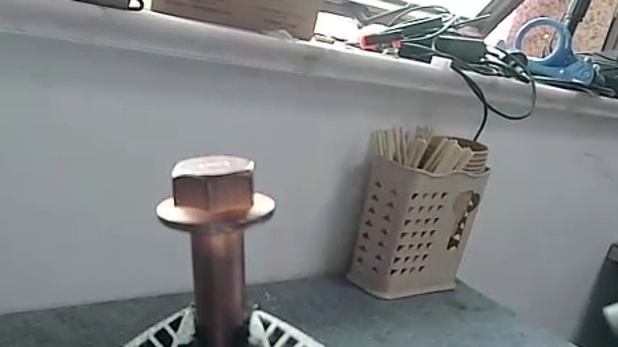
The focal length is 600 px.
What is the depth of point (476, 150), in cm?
72.8
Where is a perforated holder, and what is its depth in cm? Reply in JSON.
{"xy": [417, 217], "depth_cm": 70.7}
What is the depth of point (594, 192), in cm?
106.1
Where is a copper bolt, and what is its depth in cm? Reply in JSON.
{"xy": [213, 204], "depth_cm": 11.1}
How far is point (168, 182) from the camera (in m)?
0.570
